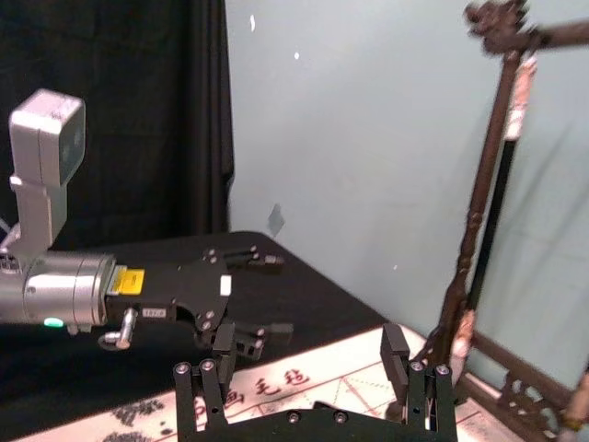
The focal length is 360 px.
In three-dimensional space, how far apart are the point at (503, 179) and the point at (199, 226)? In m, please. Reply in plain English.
~0.779 m
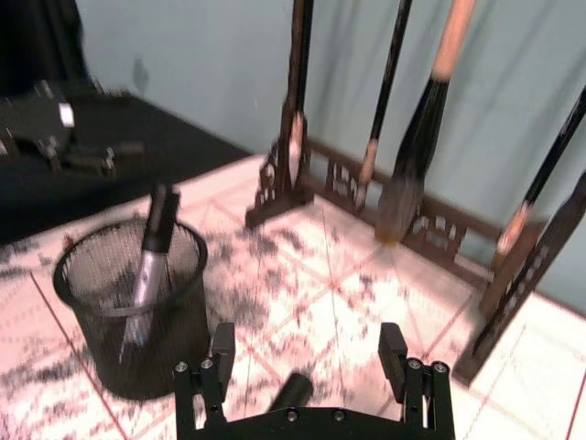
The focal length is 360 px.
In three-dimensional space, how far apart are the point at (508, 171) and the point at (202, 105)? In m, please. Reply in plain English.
~0.500 m
